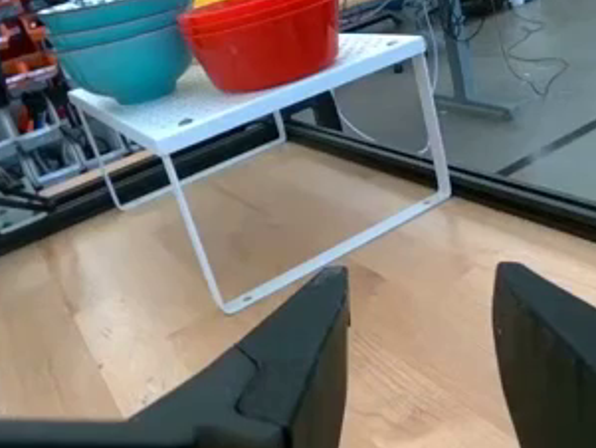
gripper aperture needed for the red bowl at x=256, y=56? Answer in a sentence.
For the red bowl at x=256, y=56, the width is 1.9 inches.

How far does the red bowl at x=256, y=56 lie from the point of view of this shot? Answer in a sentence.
From the viewpoint of this photo, the red bowl at x=256, y=56 is 17.0 inches away.

